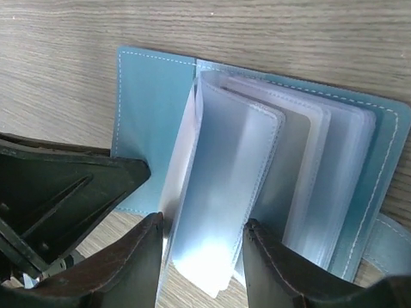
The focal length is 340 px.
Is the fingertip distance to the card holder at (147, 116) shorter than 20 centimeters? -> Yes
